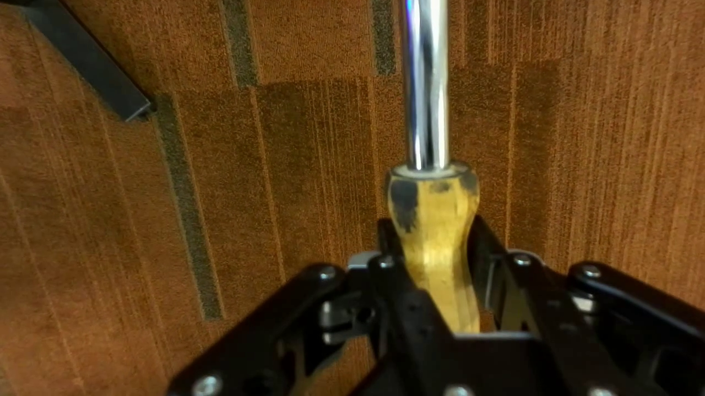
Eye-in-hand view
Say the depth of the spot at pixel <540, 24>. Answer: The camera is 37.1 in from the spot at pixel <540, 24>.
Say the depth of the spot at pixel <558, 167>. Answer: The camera is 42.1 in from the spot at pixel <558, 167>.
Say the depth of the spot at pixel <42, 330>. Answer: The camera is 43.1 in from the spot at pixel <42, 330>.
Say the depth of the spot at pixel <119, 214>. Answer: The camera is 39.6 in from the spot at pixel <119, 214>.
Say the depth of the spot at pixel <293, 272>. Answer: The camera is 43.5 in from the spot at pixel <293, 272>.
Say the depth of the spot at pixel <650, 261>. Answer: The camera is 47.2 in from the spot at pixel <650, 261>.
